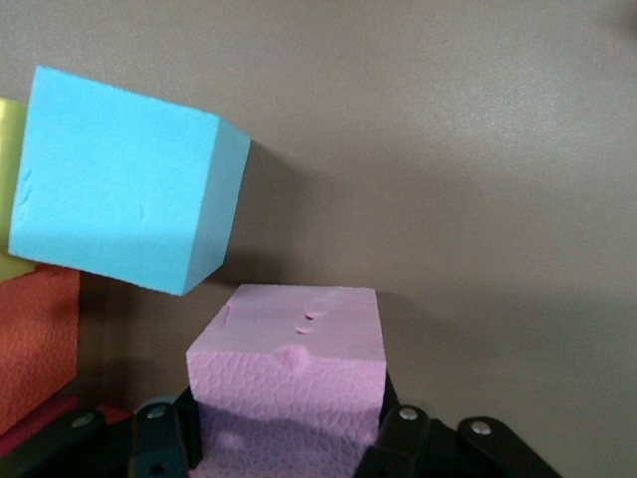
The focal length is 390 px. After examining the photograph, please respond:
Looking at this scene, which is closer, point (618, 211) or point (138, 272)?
point (138, 272)

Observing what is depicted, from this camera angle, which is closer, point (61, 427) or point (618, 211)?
point (61, 427)

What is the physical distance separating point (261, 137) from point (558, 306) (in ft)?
0.55

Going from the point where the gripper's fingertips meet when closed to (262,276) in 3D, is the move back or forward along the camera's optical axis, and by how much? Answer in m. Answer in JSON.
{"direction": "forward", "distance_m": 0.021}

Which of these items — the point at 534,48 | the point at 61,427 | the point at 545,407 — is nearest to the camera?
the point at 61,427

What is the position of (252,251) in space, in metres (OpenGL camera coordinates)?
(-0.033, -0.004, -0.184)

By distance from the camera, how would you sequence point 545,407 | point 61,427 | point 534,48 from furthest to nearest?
1. point 545,407
2. point 534,48
3. point 61,427

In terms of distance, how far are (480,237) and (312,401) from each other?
0.12 metres

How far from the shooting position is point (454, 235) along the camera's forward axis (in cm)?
18.5

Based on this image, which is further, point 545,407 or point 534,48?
point 545,407

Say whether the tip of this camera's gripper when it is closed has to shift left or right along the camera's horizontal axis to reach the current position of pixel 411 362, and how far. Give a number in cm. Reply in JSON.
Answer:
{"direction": "right", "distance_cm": 5.5}

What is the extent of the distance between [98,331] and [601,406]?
0.849 ft

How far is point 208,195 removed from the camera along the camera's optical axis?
128 mm

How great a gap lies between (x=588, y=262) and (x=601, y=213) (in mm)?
24

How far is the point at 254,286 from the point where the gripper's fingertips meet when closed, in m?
0.05

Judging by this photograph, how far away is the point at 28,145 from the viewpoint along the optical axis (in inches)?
4.64

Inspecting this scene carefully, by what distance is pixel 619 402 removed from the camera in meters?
0.20

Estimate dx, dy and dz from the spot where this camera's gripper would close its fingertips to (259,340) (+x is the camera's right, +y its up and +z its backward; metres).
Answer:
(-0.010, 0.031, 0.041)

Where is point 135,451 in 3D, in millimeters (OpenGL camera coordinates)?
(-45, -51, -94)

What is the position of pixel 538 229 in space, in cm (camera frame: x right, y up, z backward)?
(10.5, 0.7, -18.5)

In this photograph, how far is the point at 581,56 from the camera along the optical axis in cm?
17.5

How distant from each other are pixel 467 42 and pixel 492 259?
101 mm

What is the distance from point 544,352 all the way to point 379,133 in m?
0.14

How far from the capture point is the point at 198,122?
0.12 meters

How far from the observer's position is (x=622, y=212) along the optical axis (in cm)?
18.5

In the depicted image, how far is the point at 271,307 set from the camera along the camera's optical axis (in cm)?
15.1

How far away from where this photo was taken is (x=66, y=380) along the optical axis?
183 mm
